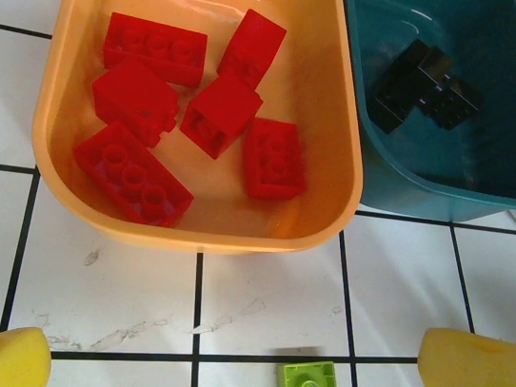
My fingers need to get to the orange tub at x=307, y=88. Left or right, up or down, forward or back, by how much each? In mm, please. 53 millimeters to the right / 31 millimeters up / 206 millimeters forward
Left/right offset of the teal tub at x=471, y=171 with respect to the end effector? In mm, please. 200 millimeters to the right
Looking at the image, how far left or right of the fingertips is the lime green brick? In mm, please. 43 millimeters to the right
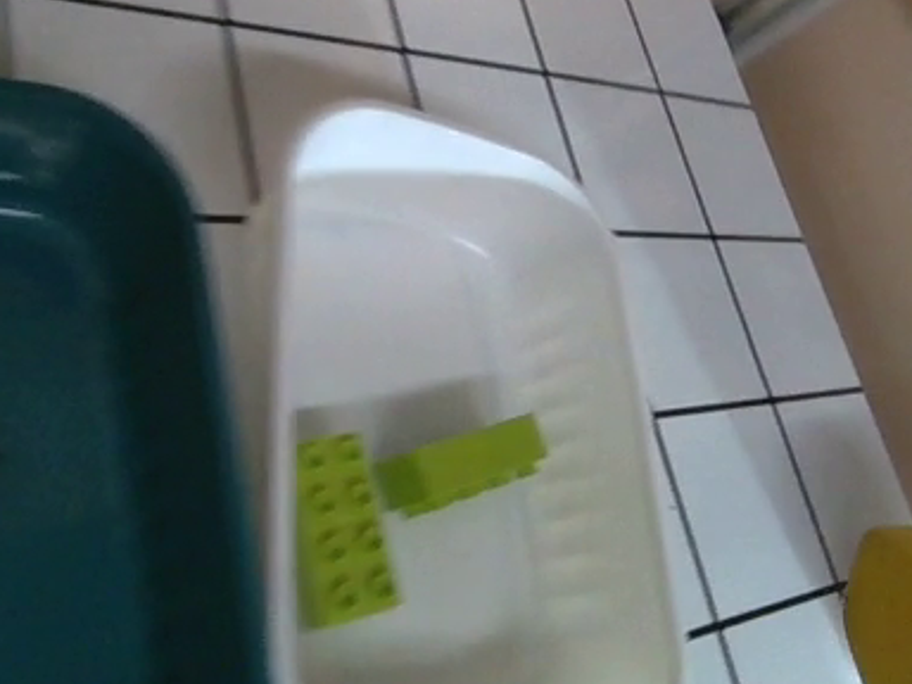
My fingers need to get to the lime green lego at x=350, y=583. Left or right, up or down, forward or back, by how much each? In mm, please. 9 millimeters to the left / 180 millimeters down / 167 millimeters forward
